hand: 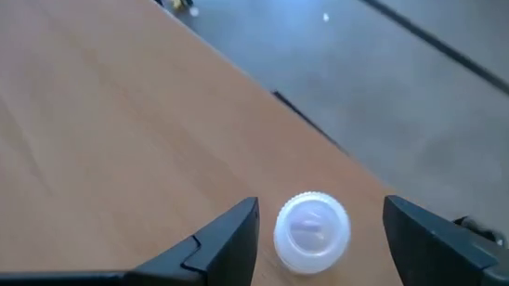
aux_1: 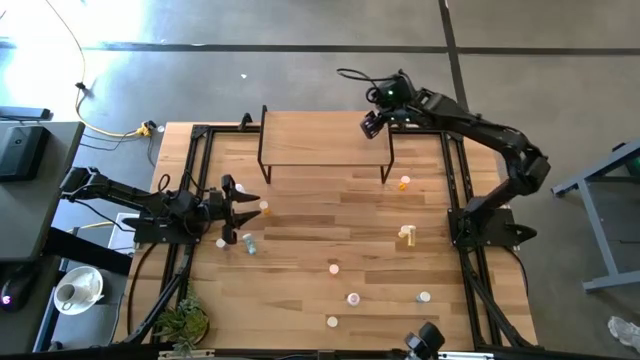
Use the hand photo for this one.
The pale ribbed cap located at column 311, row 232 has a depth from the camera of 5 in.
